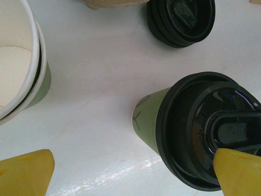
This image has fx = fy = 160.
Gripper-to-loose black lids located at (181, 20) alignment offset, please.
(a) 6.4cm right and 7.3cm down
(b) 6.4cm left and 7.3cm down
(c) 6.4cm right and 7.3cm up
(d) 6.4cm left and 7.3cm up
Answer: c
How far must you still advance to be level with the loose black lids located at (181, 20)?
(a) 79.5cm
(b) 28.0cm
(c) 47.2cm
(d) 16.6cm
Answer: d
